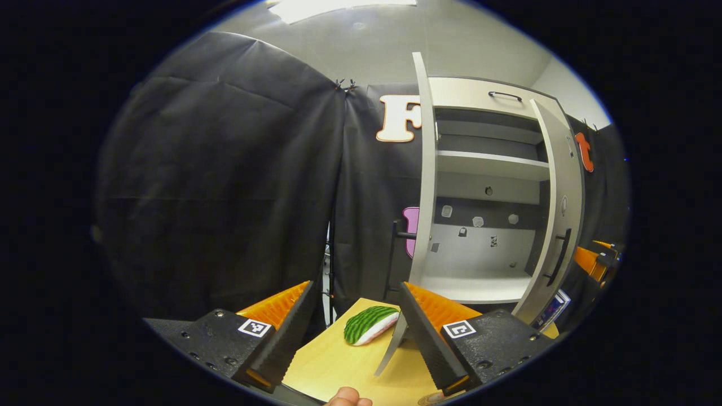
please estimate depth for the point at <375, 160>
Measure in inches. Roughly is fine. 32in
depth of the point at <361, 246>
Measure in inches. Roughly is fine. 33in
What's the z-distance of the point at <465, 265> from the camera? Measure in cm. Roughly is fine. 60cm
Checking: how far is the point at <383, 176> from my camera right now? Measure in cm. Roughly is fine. 82cm
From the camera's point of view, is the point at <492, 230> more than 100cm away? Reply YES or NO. NO
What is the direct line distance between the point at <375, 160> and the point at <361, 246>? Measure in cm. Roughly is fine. 47cm
